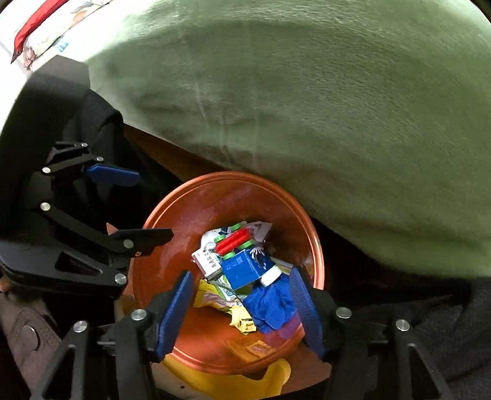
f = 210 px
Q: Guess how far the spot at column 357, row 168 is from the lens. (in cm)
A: It's roughly 11.0 cm from the lens.
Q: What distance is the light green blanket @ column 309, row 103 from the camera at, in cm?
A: I'd estimate 9.8 cm.
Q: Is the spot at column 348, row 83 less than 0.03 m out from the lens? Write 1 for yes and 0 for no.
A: 0
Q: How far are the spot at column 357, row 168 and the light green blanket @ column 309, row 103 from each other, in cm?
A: About 4.6 cm apart.
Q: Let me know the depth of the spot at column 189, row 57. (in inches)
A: I'd say 4.5 in.
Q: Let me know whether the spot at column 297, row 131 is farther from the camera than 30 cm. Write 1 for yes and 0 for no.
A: 0
